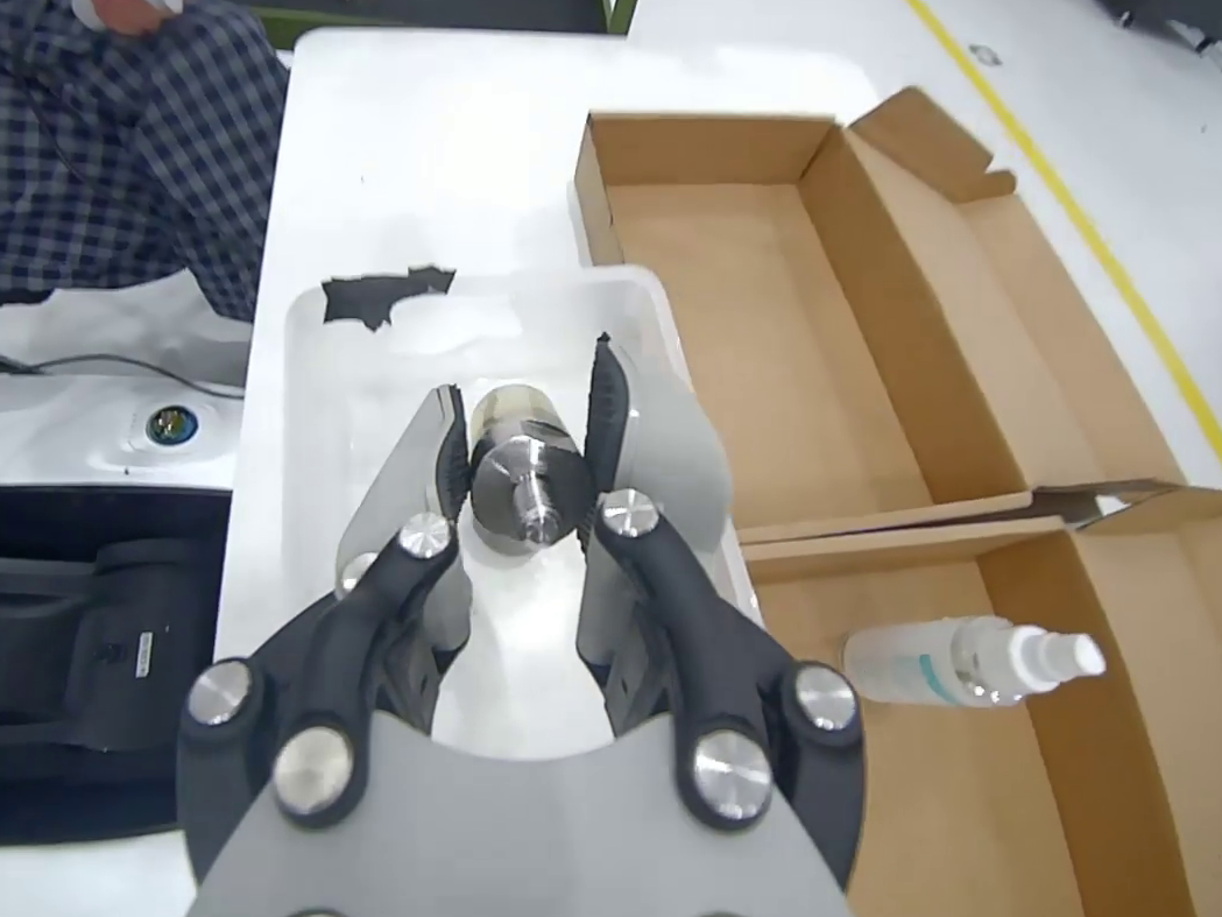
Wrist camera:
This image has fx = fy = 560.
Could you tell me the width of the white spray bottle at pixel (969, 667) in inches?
1.5in
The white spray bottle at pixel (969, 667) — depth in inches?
9.0in
